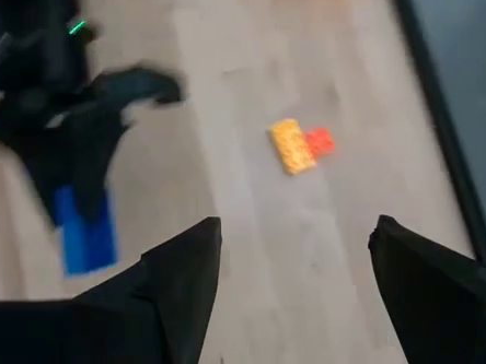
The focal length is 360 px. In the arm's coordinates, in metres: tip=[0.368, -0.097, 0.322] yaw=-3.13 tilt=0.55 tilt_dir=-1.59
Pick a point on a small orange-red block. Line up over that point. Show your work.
Small orange-red block: pixel (320, 140)
Spot straight below the gripper: (269, 235)
Gap right in the image: about 0.060 m
Gap up in the image: about 0.114 m
Image right, in the arm's axes = (cos(yaw), sin(yaw)) = (cos(-3.13), sin(-3.13)) = (-1.000, -0.012)
Image up, in the arm's axes = (-sin(yaw), cos(yaw)) = (0.012, -1.000)
Move = gap right * image right + gap up * image up = 0.060 * (-1.000, -0.012) + 0.114 * (0.012, -1.000) = (-0.059, -0.115) m
Goal = tip + move = (0.368, -0.097) + (-0.059, -0.115) = (0.309, -0.212) m
Length of the move = sqrt((-0.059)^2 + (-0.115)^2) = 0.129 m
Lined up to begin with (within 0.02 m)? 0.129 >= 0.02, so no
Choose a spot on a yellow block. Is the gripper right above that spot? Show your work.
Yellow block: pixel (291, 147)
Spot straight below the gripper: (269, 235)
Gap right in the image: about 0.025 m
Gap up in the image: about 0.106 m
Image right, in the arm's axes = (cos(yaw), sin(yaw)) = (cos(-3.13), sin(-3.13)) = (-1.000, -0.012)
Image up, in the arm's axes = (-sin(yaw), cos(yaw)) = (0.012, -1.000)
Move = gap right * image right + gap up * image up = 0.025 * (-1.000, -0.012) + 0.106 * (0.012, -1.000) = (-0.024, -0.106) m
Goal = tip + move = (0.368, -0.097) + (-0.024, -0.106) = (0.344, -0.203) m
Length of the move = sqrt((-0.024)^2 + (-0.106)^2) = 0.109 m
Lined up (within 0.02 m)? 0.109 >= 0.02, so no
